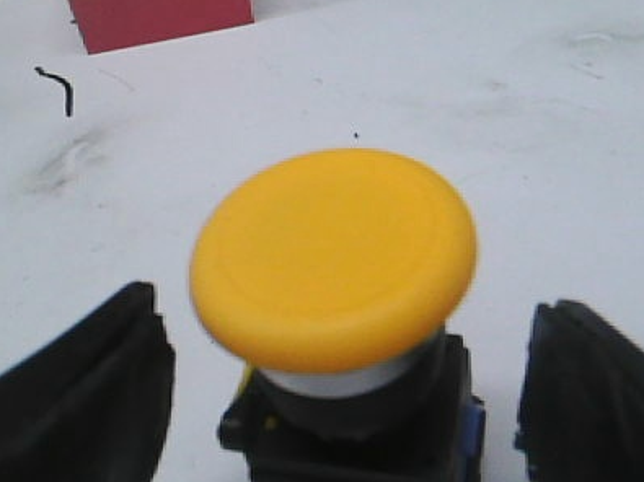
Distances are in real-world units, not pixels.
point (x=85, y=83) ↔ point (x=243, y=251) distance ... 19cm
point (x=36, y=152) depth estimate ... 24cm
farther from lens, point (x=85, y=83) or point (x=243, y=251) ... Point (x=85, y=83)
